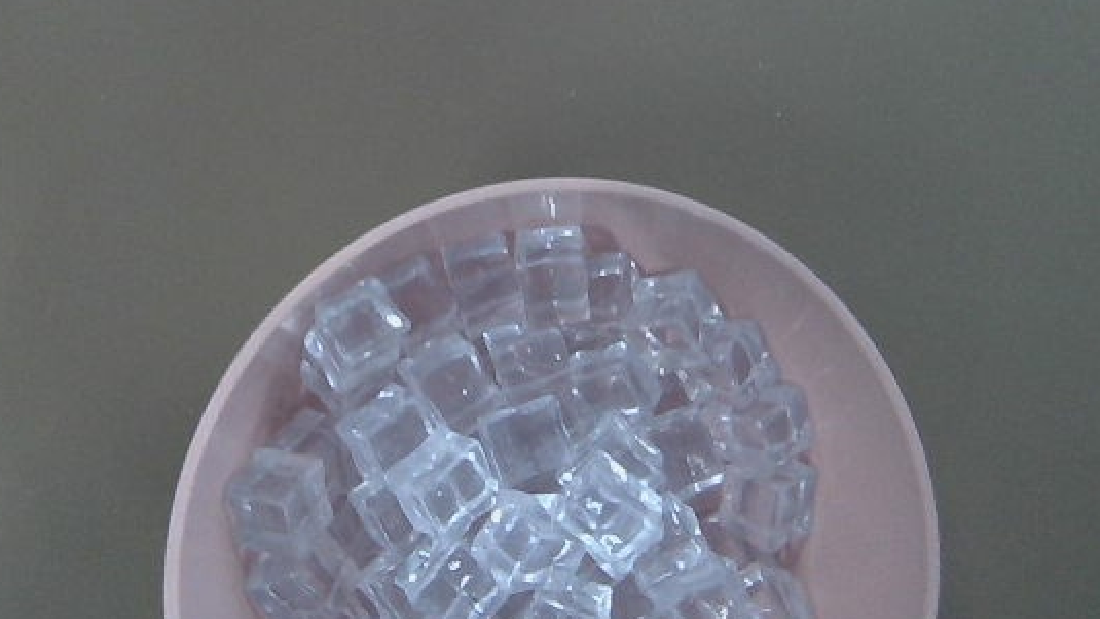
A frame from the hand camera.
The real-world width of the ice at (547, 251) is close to 20mm.
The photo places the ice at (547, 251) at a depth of 272mm.
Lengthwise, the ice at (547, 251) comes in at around 29mm.
